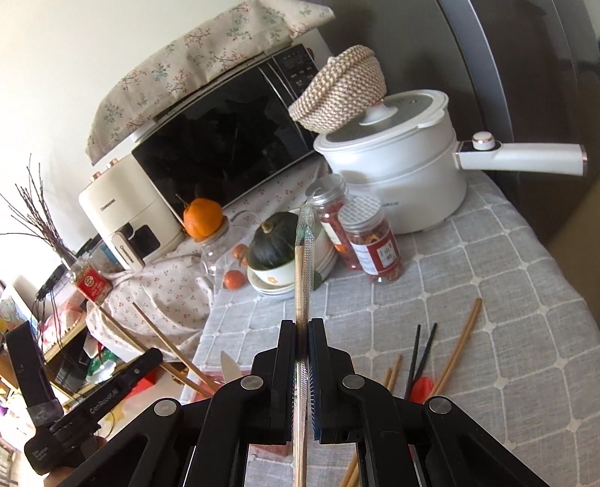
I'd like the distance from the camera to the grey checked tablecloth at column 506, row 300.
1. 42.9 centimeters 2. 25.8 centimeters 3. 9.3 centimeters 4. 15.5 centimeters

2.

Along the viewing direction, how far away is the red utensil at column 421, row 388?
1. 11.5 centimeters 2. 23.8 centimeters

2.

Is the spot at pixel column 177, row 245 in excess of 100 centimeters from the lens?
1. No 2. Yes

1.

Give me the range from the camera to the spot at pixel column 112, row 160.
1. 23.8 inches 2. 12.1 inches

1.

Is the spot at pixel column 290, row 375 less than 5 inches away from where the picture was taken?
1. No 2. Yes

2.

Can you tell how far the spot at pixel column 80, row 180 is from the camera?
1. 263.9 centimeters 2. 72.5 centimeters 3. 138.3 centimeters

2.

